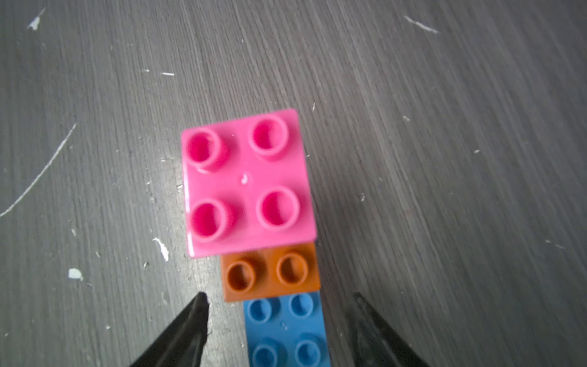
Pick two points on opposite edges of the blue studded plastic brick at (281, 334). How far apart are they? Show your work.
Actual size ~ 2.9 cm
Opposite edges: (247, 339), (324, 328)
Apparent size = sqrt((324 - 247)**2 + (339 - 328)**2) = 78 px
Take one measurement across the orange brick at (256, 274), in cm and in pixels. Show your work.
Actual size ~ 3.0 cm
Opposite edges: (222, 279), (317, 266)
Apparent size = sqrt((317 - 222)**2 + (279 - 266)**2) = 96 px
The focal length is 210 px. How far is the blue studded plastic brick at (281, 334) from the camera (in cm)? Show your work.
Depth = focal length * actual size / apparent size = 210 * 2.9 / 78 = 7.8 cm
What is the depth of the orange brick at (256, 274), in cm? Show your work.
Depth = focal length * actual size / apparent size = 210 * 3.0 / 96 = 6.6 cm
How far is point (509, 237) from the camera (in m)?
0.11
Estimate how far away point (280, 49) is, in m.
0.14
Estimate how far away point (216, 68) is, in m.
0.14
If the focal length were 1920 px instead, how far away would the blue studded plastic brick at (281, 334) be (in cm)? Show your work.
Depth = focal length * actual size / apparent size = 1920 * 2.9 / 78 = 71.4 cm
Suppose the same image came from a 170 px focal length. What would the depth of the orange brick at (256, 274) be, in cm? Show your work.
Depth = focal length * actual size / apparent size = 170 * 3.0 / 96 = 5.3 cm
